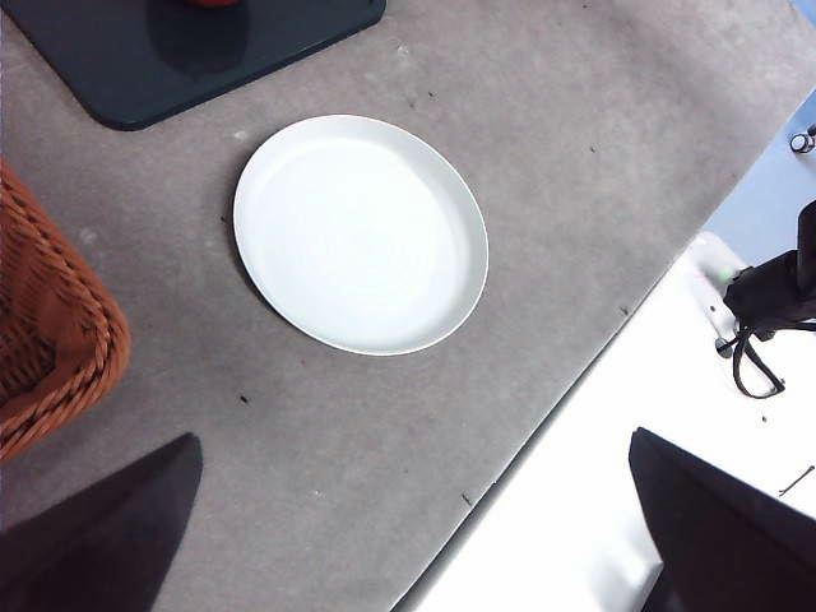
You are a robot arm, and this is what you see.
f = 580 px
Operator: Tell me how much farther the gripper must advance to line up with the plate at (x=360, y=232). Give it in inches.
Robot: 12.3 inches
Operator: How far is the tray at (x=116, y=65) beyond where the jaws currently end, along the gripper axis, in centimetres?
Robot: 32.0 centimetres
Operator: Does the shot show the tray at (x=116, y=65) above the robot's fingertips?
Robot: yes
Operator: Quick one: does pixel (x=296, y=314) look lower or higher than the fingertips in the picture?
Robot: higher
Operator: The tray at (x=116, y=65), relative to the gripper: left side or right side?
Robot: left
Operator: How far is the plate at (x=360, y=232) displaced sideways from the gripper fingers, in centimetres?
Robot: left 4.3 centimetres
